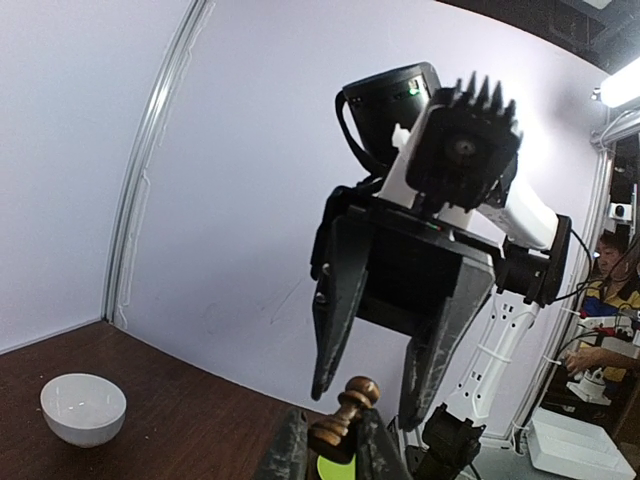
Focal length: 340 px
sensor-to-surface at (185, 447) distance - 39.7 cm
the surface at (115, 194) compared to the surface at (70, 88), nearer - The surface at (70, 88)
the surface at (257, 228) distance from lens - 67.8 cm
